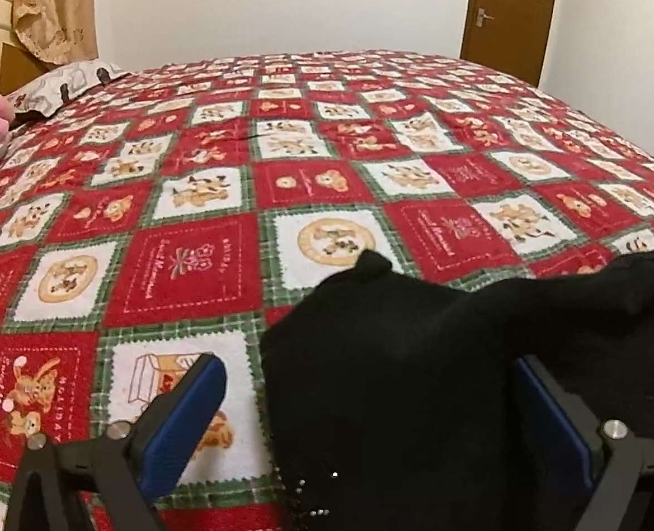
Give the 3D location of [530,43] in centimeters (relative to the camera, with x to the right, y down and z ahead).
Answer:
(165.5, -188.7, 205.3)

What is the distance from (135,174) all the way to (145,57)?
2096 mm

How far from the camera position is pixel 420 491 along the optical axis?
8.1cm

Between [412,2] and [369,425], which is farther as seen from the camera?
[412,2]

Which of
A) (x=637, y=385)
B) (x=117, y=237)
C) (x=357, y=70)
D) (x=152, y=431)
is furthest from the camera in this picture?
(x=357, y=70)

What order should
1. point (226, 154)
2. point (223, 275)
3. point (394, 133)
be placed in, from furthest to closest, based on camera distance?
1. point (394, 133)
2. point (226, 154)
3. point (223, 275)

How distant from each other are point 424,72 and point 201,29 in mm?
1635

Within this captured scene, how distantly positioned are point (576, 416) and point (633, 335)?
0.08m

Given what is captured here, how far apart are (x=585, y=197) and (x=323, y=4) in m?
2.20

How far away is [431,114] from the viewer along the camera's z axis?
483 mm

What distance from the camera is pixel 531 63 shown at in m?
2.18

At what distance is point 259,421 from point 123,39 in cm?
243.7

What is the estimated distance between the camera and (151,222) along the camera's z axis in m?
0.24

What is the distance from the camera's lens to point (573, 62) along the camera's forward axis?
1.88m

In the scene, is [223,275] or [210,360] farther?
[223,275]

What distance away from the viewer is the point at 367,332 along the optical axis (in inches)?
4.29

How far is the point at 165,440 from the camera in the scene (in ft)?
0.24

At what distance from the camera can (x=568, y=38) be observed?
182.6 centimetres

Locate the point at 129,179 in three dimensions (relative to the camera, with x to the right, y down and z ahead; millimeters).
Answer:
(-204, -86, 301)

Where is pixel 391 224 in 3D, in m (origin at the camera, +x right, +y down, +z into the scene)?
(0.047, -0.030, 0.247)

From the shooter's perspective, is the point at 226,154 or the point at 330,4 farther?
the point at 330,4

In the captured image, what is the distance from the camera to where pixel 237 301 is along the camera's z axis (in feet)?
0.59

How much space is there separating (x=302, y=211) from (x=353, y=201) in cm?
4.4
